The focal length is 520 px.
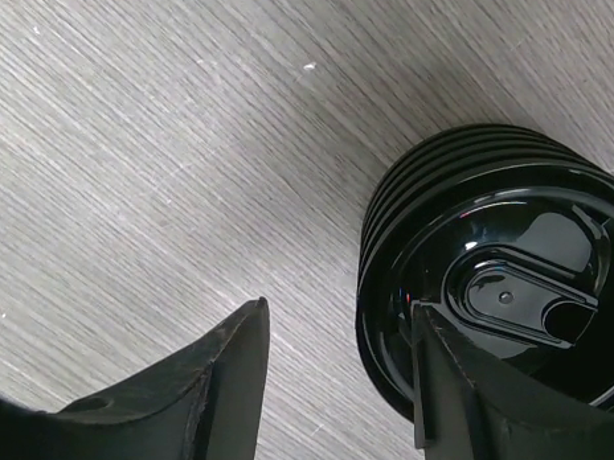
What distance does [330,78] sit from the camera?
0.189m

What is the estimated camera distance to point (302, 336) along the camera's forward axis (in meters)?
0.224

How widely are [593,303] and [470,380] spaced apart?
8.6 cm

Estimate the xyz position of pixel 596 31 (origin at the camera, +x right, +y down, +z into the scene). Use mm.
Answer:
(106, -73, 184)

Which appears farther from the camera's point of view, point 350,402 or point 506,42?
point 350,402

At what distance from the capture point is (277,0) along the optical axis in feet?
0.592

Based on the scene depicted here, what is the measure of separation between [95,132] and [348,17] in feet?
0.325

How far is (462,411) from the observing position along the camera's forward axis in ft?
0.264

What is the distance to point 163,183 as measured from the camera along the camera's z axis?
0.201 meters

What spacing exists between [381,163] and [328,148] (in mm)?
21

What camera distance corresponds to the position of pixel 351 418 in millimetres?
239

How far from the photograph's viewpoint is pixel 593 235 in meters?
0.141

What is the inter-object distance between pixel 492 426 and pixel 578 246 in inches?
3.86

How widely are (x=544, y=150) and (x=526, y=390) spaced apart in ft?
0.297

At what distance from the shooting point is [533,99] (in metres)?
0.192

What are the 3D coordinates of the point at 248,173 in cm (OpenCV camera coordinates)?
(-2.2, -2.1, 20.0)

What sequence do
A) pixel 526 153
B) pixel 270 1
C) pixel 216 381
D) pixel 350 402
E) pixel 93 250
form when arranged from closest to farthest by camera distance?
pixel 216 381
pixel 526 153
pixel 270 1
pixel 93 250
pixel 350 402

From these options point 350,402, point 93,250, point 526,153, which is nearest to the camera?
point 526,153

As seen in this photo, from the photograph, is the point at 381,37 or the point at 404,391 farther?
the point at 381,37

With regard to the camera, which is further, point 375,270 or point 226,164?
point 226,164

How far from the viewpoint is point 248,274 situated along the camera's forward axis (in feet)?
0.701

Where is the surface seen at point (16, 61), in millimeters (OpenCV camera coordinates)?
(-98, -57, 186)

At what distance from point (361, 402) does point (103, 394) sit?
173 millimetres
